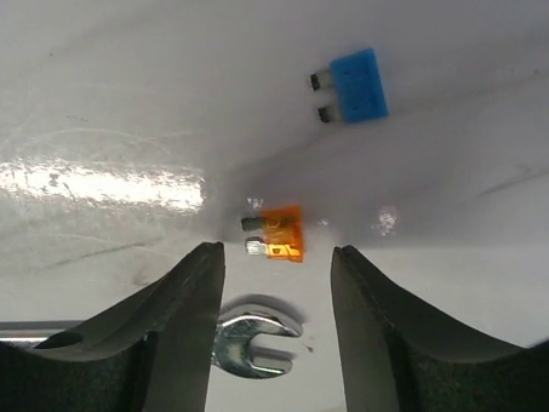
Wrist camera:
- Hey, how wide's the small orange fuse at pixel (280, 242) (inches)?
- Around 0.7 inches.
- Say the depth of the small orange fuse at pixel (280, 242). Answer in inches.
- Around 6.1 inches.
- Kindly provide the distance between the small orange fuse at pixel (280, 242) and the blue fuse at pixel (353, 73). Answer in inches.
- Around 2.3 inches.
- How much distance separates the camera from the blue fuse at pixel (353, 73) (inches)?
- Around 5.1 inches.
